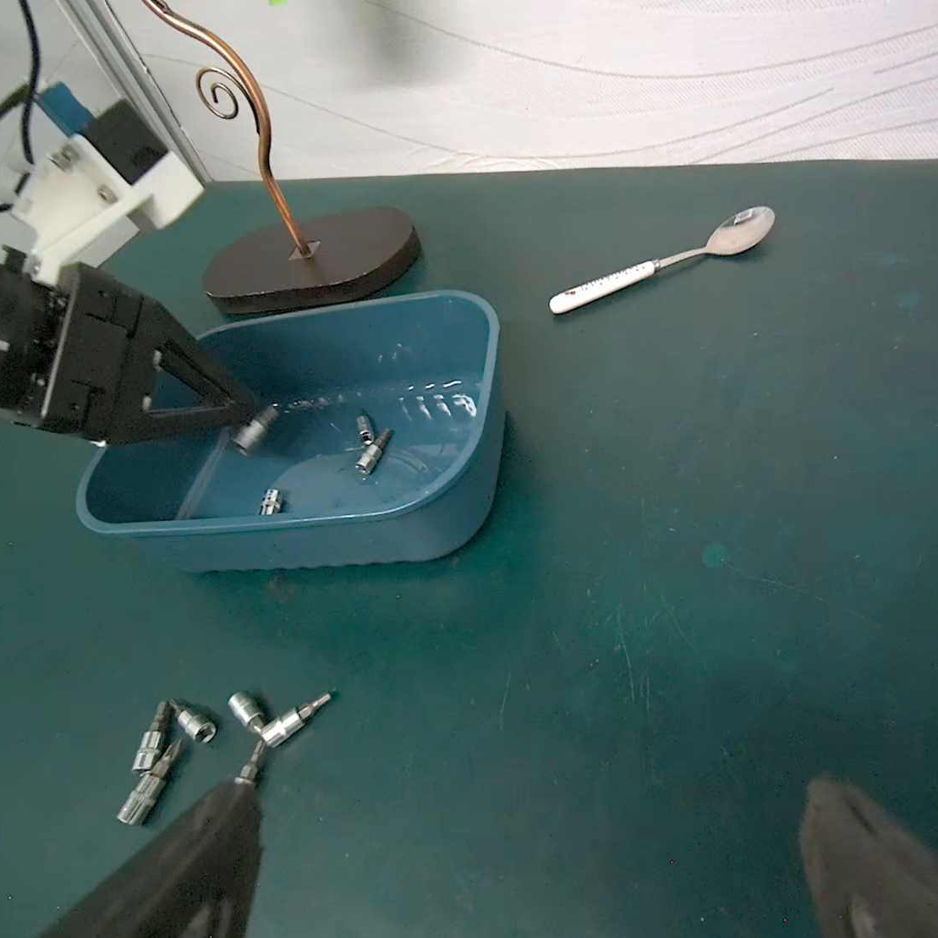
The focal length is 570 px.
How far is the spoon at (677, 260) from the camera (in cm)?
44.1
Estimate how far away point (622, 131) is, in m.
0.55
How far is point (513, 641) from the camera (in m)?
0.29
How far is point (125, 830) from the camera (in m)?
0.28
